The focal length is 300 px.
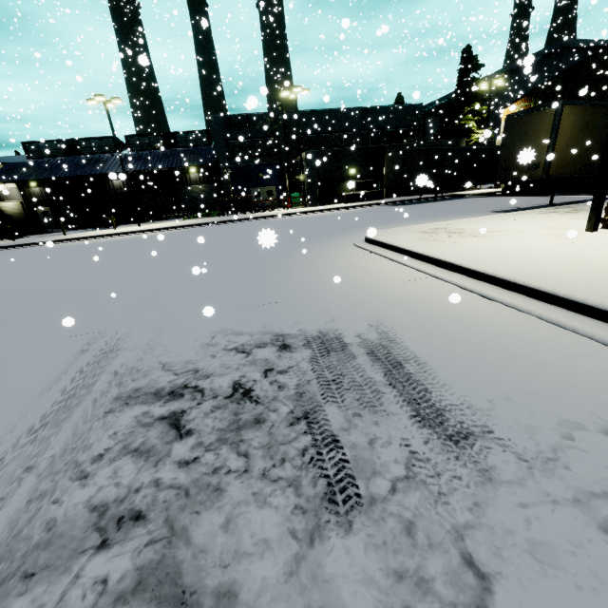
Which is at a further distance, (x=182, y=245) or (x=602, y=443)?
(x=182, y=245)

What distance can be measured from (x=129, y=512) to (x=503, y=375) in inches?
137

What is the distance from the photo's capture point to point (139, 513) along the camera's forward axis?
2.10 meters

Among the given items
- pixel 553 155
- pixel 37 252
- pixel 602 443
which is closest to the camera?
pixel 602 443

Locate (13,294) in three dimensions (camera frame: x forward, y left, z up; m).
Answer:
(8.59, 8.20, 0.26)

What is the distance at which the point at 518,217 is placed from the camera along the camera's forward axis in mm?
11312

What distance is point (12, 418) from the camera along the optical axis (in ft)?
10.6

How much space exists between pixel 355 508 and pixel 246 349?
257cm

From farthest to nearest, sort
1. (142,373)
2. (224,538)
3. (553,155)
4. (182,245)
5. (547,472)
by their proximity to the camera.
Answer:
(182,245), (553,155), (142,373), (547,472), (224,538)

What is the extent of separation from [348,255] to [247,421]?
7.13m

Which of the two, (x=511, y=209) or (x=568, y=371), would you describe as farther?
(x=511, y=209)

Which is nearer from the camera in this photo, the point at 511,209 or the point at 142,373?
the point at 142,373

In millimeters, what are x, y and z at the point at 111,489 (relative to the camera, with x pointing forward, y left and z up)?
(2301, 1456, -1406)

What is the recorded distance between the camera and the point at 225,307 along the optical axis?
5914 mm

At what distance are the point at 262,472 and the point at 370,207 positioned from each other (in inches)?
1025

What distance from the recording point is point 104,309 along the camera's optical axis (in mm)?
6512

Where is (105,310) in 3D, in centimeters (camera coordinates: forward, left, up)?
(645, 420, -13)

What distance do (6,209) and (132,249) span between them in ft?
107

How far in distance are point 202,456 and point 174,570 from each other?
806 millimetres

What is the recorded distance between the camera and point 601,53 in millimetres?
22328

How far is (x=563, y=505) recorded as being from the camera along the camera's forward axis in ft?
6.17

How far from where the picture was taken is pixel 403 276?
261 inches

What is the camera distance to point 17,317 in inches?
258
